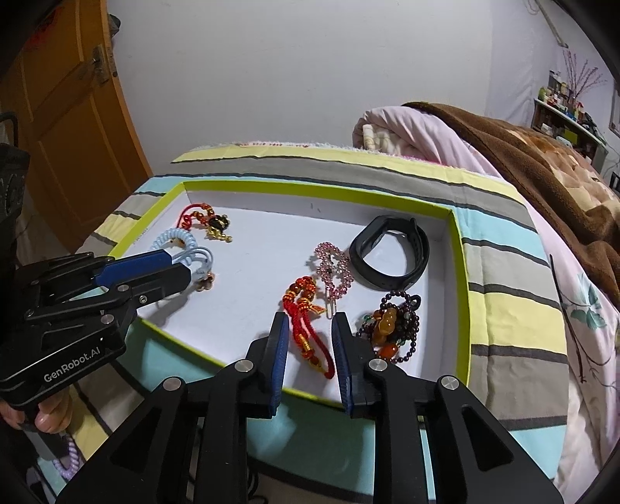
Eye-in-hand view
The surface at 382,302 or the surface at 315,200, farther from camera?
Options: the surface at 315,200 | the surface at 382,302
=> the surface at 315,200
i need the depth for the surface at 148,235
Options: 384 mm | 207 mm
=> 207 mm
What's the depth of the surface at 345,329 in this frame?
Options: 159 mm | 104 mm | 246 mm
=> 104 mm
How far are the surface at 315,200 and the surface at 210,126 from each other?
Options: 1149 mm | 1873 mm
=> 1149 mm
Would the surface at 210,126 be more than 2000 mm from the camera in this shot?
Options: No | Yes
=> No
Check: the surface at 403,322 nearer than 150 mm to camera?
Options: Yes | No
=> Yes
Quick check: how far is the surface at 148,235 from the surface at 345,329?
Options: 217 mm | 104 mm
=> 217 mm
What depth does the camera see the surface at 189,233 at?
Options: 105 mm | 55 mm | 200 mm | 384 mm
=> 200 mm
